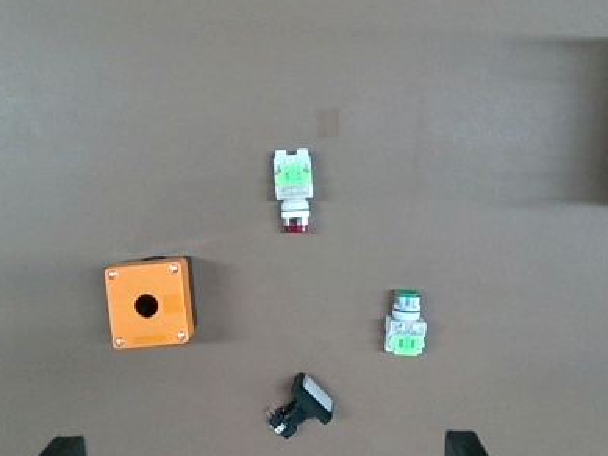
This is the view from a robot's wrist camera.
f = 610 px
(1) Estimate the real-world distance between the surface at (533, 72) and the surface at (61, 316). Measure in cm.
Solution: 54.7
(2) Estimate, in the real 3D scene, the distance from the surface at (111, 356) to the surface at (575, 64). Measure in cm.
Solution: 56.8
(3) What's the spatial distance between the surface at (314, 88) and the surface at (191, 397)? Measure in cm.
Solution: 34.4
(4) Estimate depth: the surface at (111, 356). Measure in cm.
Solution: 62.6
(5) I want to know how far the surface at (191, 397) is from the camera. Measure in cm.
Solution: 63.2
